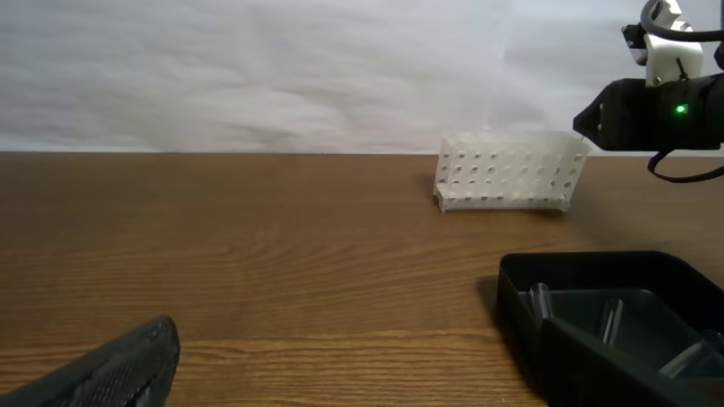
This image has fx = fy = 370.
Find the distance between point [92, 74] and the camera. In centimeters, please. Roughly 54.2 cm.
How far would I have to move to get from point [436, 84] to point [65, 63] in a straight line? In centimeters, please. Roughly 55.8 cm.
Depth reading at point [345, 18]? In centimeters, please. Roughly 52.5 cm.
How far is point [126, 136] away from point [276, 149]? In centimeters, please. Roughly 24.3 cm.
What is the distance between the camera and point [276, 149]? In centimeters, please. Roughly 62.6 cm.
